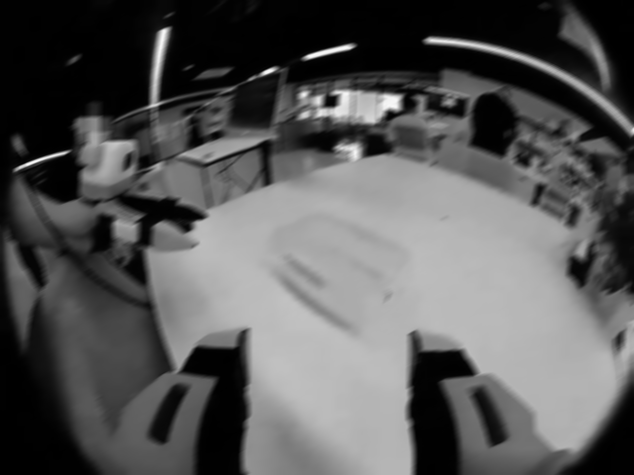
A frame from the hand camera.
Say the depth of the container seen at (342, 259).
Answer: 0.340 m
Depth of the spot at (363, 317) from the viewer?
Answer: 0.246 m
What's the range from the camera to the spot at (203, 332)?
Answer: 0.220 m
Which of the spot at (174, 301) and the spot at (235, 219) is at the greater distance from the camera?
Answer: the spot at (235, 219)
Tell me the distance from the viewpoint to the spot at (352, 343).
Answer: 0.217 m
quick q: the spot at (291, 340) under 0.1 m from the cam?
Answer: no
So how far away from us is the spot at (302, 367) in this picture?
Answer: 0.193 m
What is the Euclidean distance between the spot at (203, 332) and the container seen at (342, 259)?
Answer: 0.237 m
